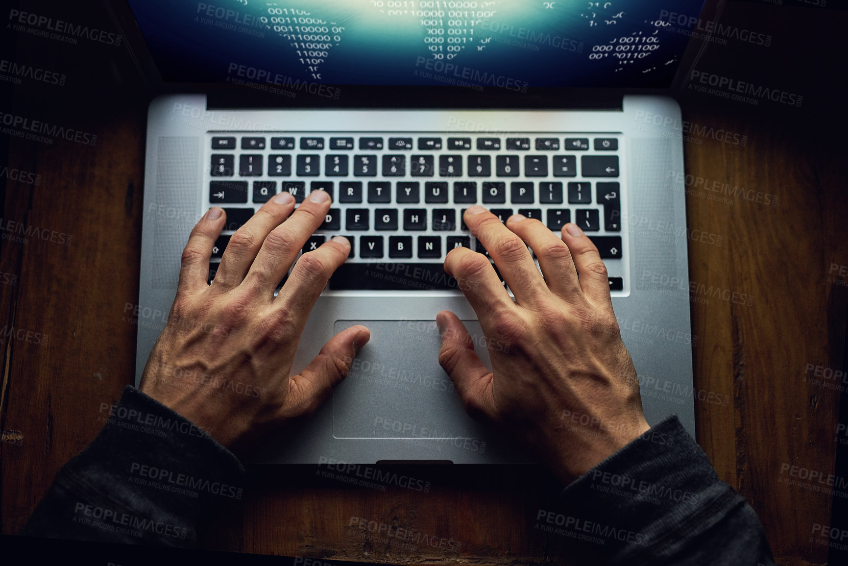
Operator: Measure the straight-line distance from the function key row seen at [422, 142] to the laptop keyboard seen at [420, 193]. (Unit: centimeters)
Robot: It comes to 3.6 cm.
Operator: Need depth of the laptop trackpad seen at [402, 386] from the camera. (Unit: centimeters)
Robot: About 39.3 cm from the camera.
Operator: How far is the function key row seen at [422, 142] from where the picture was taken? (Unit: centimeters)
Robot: 41.1 cm.
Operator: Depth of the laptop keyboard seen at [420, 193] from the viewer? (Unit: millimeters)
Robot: Around 403 mm.
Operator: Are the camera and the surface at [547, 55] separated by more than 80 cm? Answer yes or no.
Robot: No.
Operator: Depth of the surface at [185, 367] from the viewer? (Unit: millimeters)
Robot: 385 mm, roughly.
